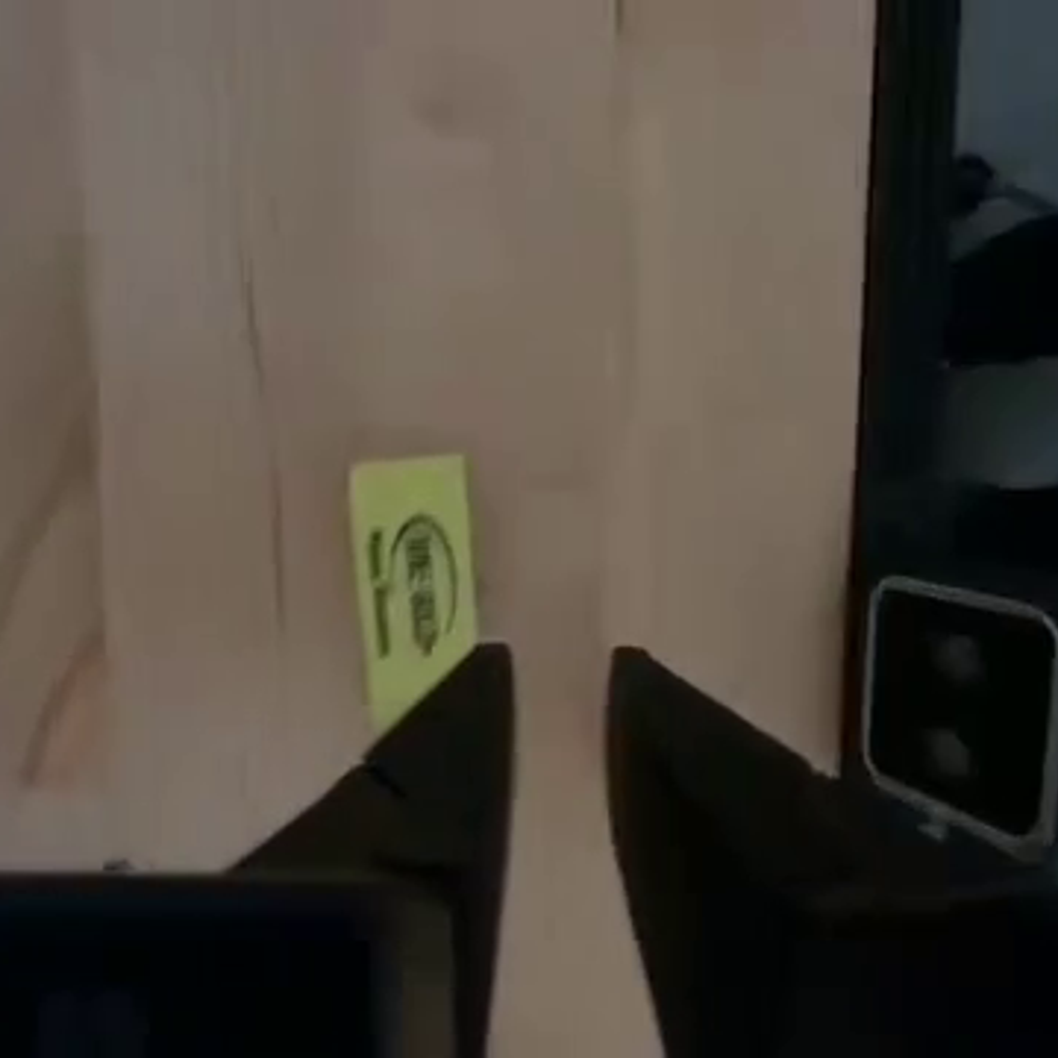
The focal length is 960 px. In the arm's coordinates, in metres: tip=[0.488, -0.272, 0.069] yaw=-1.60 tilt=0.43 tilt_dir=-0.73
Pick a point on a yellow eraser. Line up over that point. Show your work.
Yellow eraser: pixel (409, 515)
Going straight down, the gripper lands at: (431, 632)
Error right in the picture: about -0.005 m
Error up in the picture: about 0.022 m
Picture right, in the arm's axes = (cos(yaw), sin(yaw)) = (cos(-1.60), sin(-1.60)) = (-0.029, -1.000)
Picture up, in the arm's axes = (-sin(yaw), cos(yaw)) = (1.000, -0.029)
Move = error right * picture right + error up * picture up = -0.005 * (-0.029, -1.000) + 0.022 * (1.000, -0.029) = (0.022, 0.004) m
Target = tip + move = (0.488, -0.272) + (0.022, 0.004) = (0.510, -0.268) m
Distance to move = sqrt(0.022^2 + 0.004^2) = 0.022 m
Lined up already (within 0.02 m)? 0.022 >= 0.02, so no
